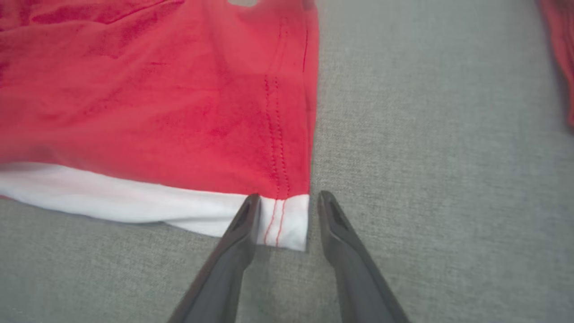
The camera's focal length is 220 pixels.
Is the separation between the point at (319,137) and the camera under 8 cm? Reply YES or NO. NO
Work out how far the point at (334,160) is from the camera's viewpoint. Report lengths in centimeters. Close to 10.5 cm.
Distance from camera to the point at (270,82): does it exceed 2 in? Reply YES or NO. YES
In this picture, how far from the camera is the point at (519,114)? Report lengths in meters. 0.100 m.
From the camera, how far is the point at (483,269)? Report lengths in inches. The depth is 3.3 in.
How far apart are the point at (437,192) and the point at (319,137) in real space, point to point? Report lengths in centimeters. It comes to 5.8 cm.
